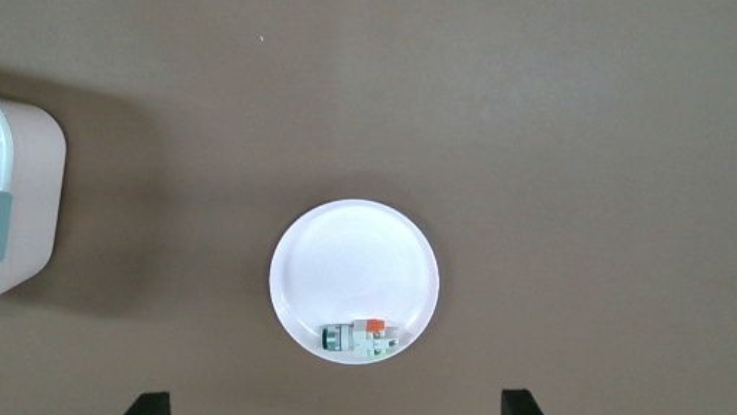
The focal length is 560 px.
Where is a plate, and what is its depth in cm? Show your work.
Location: (351, 262)
Edge pixels: (269, 281), (438, 281)
Size in pixels = 438 - 269 = 169 px
Real size ≈ 18.4 cm
Depth = focal length · real size / size in pixels = 560 · 18.4 / 169 = 61.0 cm
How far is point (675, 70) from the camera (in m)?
0.585
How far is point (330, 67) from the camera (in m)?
0.598
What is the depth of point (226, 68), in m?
0.603
